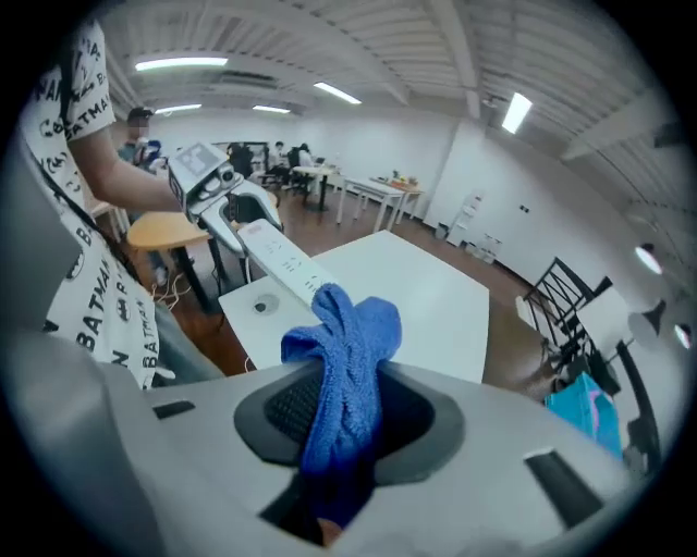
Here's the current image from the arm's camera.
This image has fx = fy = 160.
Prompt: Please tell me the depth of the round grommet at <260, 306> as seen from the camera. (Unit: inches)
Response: Around 14.2 inches

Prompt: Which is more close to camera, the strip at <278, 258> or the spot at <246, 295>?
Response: The strip at <278, 258>

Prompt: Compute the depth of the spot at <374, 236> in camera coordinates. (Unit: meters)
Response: Around 0.779 meters

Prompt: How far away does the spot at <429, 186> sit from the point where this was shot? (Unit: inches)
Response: Around 130.3 inches

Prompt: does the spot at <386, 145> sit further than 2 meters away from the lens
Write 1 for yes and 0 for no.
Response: 1

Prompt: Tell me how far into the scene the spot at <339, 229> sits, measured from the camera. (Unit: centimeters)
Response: Around 272.4 centimeters

